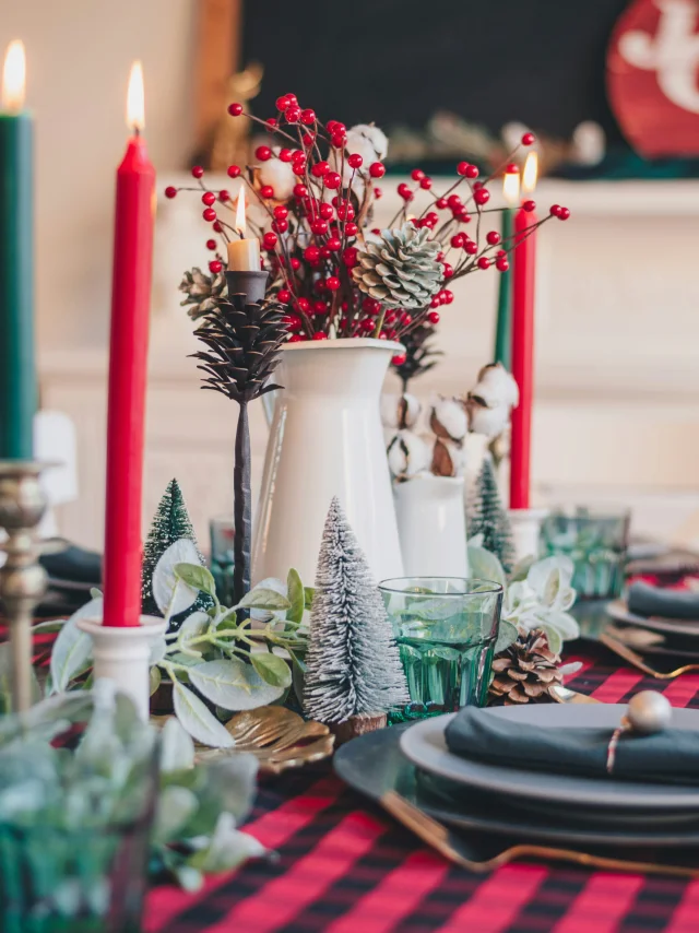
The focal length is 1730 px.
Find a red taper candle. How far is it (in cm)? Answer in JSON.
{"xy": [130, 368], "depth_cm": 100.1}
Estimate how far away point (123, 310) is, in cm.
99.2
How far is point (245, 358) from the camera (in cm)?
118.8
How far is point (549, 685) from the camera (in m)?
1.243
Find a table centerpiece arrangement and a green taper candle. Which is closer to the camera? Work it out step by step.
Table centerpiece arrangement: at (339, 310), depth: about 133.6 cm
Green taper candle: at (505, 276), depth: about 160.8 cm
Depths: 133.6 < 160.8
Closer: table centerpiece arrangement
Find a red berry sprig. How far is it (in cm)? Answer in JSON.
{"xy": [339, 222], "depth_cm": 129.1}
